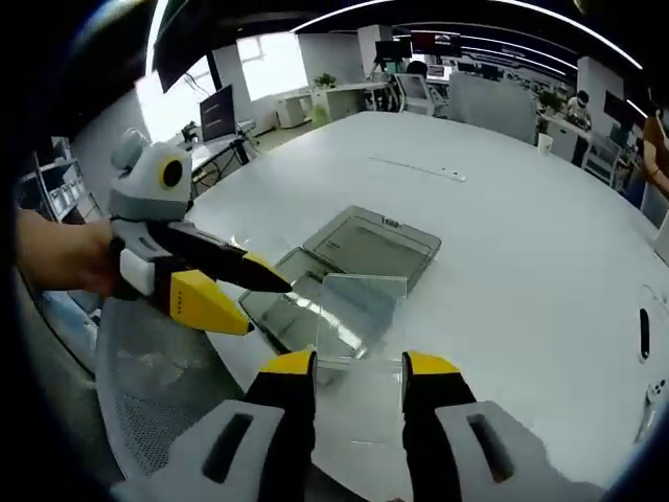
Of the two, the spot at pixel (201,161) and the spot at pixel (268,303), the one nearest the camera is the spot at pixel (268,303).
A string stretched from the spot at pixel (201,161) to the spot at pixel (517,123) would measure 144 cm.
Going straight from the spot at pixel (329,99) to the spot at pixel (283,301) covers 406 cm.
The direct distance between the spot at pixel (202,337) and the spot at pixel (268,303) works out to 14 cm.
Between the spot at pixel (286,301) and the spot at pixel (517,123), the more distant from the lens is the spot at pixel (517,123).
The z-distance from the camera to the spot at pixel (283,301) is 30 cm.
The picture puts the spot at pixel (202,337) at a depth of 28 cm.
